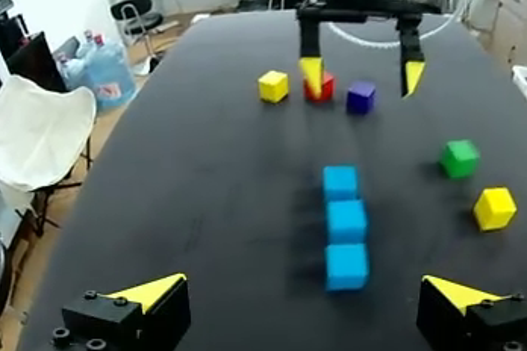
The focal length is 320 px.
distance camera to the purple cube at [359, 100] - 417 millimetres
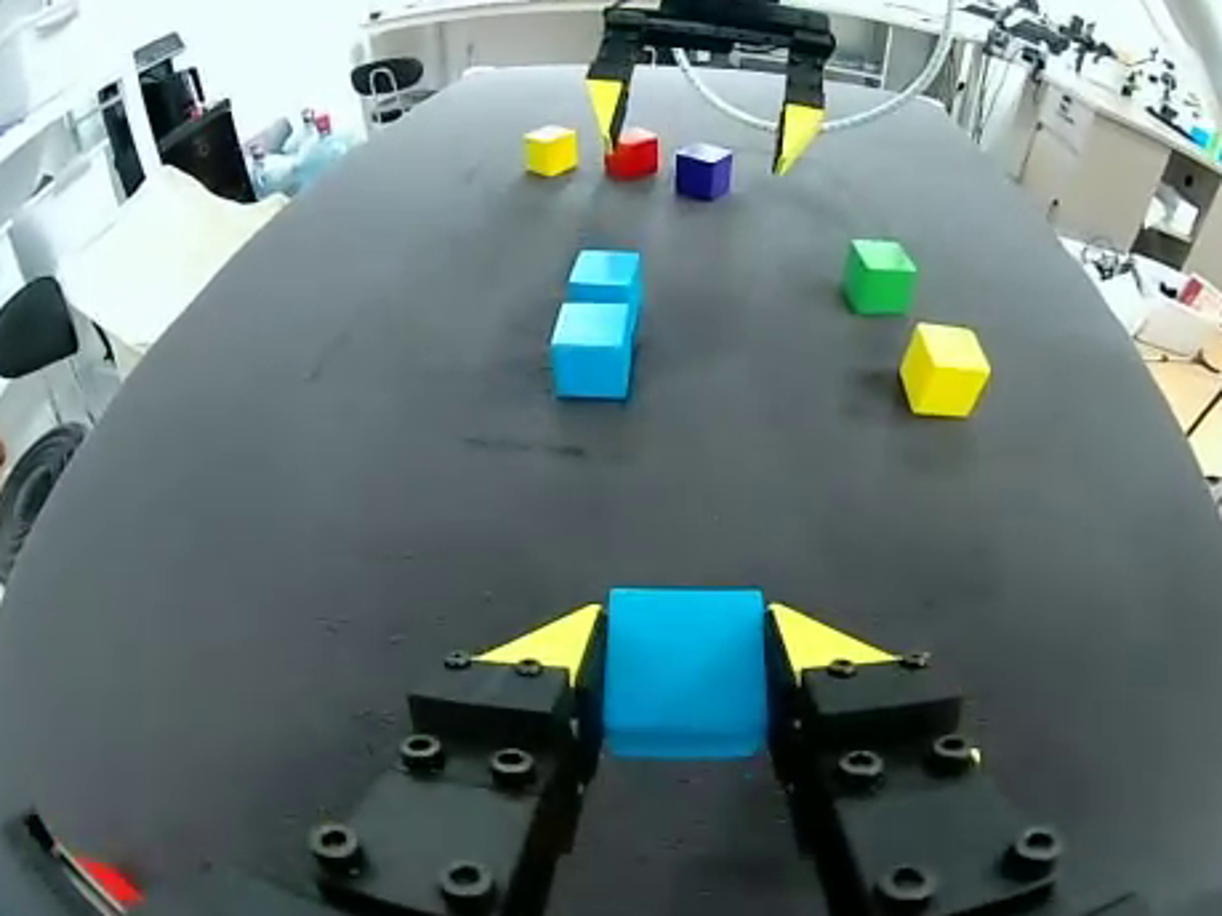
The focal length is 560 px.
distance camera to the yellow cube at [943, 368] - 223 millimetres
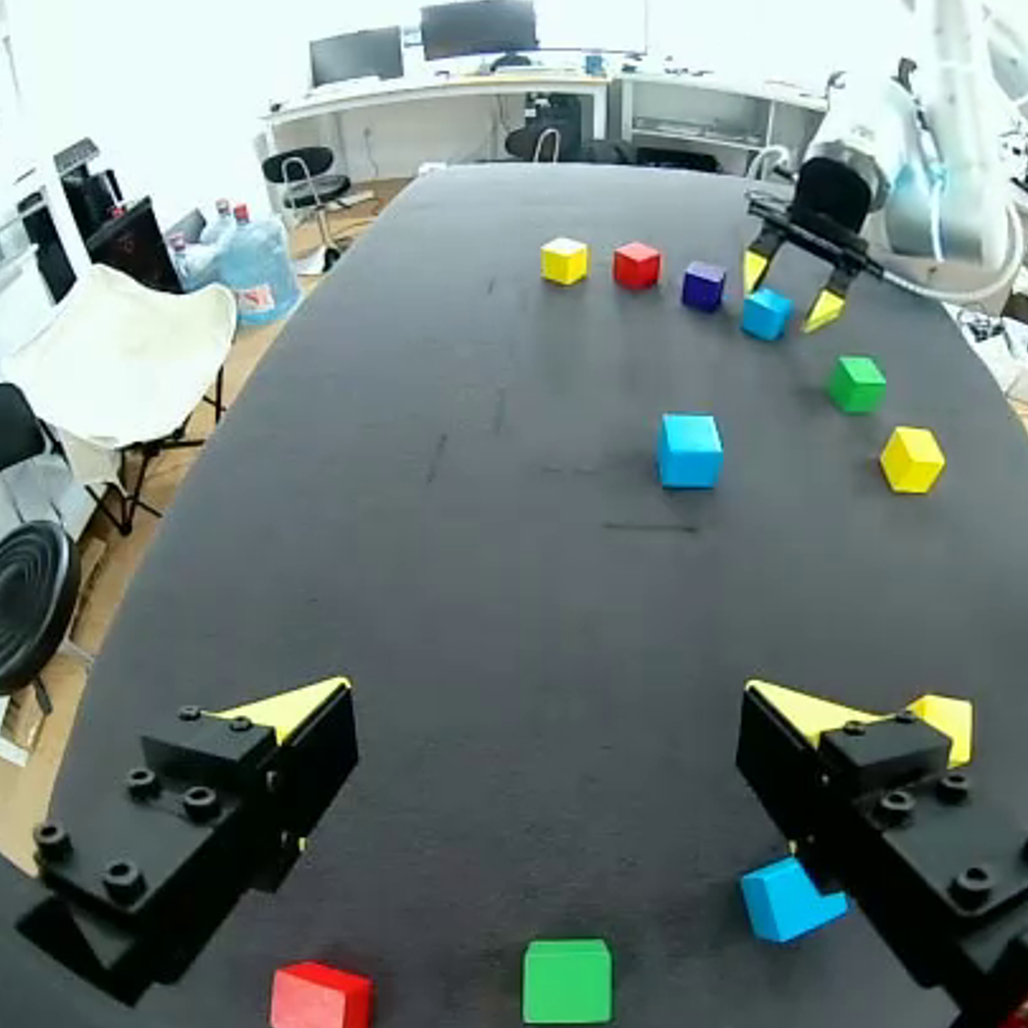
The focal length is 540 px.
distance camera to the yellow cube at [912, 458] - 275 millimetres
